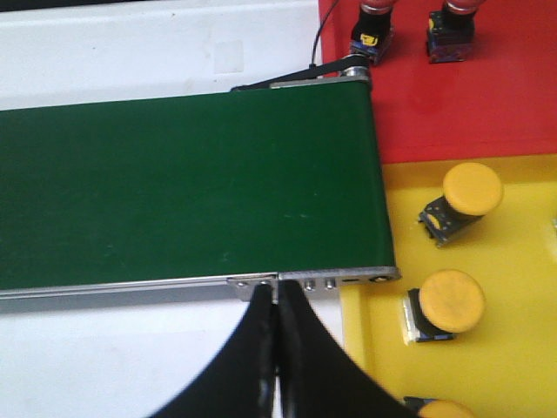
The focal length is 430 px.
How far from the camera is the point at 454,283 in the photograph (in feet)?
0.855

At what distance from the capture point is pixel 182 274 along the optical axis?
0.284 m

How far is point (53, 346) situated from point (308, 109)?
0.273 metres

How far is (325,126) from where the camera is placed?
12.62 inches

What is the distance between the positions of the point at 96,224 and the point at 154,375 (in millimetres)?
123

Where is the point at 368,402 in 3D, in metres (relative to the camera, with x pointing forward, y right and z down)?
(0.064, 0.014, 0.030)

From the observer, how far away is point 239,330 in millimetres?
89

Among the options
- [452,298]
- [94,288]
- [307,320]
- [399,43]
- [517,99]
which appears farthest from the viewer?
[399,43]

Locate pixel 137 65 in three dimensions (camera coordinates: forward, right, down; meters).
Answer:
(0.452, -0.145, -0.140)

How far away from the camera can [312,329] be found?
8.9 cm

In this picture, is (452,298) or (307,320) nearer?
(307,320)

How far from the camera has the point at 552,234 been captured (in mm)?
344

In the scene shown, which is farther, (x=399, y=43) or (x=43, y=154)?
(x=399, y=43)

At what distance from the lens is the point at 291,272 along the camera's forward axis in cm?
27.9

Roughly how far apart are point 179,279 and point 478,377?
22.1 centimetres

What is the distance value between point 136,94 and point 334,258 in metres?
0.279

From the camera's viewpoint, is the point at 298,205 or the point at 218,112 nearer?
the point at 298,205

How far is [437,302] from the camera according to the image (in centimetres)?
25.7

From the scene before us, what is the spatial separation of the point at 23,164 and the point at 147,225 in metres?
0.112

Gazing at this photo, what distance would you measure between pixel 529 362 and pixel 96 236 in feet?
1.046

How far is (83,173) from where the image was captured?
1.046 ft

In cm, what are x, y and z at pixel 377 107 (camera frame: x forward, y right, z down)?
(40.4, 9.6, -8.6)

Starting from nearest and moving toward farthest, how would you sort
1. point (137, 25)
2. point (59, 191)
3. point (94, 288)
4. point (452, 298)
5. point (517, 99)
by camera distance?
1. point (452, 298)
2. point (94, 288)
3. point (59, 191)
4. point (517, 99)
5. point (137, 25)
